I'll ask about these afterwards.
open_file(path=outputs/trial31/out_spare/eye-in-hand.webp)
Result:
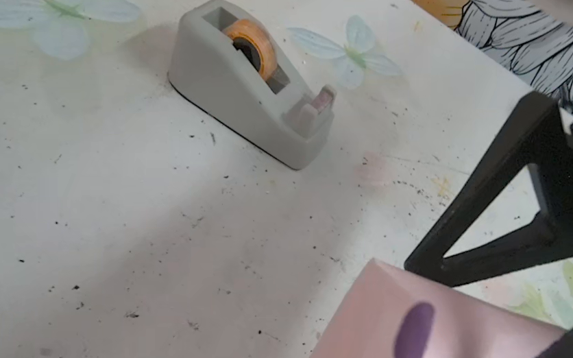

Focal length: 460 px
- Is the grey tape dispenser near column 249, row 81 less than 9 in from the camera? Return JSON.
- {"result": false}
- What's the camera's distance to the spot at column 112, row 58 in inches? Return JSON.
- {"result_in": 14.3}
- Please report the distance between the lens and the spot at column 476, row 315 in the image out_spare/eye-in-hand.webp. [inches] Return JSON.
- {"result_in": 5.3}
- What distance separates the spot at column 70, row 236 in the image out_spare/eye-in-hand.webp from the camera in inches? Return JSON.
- {"result_in": 10.5}
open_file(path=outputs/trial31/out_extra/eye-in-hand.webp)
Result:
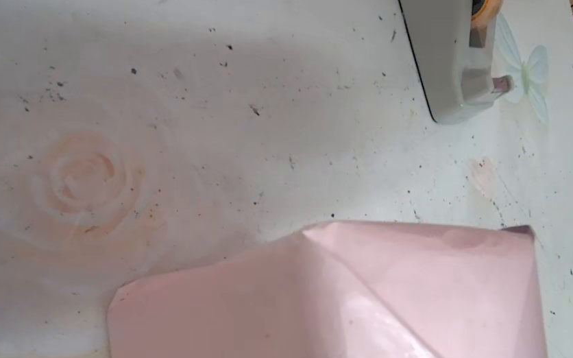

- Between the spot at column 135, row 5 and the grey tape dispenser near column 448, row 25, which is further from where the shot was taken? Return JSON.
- {"result": "grey tape dispenser near column 448, row 25"}
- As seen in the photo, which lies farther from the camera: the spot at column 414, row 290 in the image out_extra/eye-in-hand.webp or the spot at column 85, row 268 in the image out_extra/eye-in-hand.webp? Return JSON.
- {"result": "spot at column 85, row 268 in the image out_extra/eye-in-hand.webp"}
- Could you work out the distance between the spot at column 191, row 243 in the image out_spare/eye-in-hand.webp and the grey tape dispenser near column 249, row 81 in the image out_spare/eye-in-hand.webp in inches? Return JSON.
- {"result_in": 4.4}
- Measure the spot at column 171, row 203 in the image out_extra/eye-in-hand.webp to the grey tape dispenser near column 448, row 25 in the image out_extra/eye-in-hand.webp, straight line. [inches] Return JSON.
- {"result_in": 8.5}
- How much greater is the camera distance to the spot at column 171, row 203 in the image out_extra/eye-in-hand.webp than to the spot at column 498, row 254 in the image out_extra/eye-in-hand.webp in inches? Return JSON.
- {"result_in": 4.1}
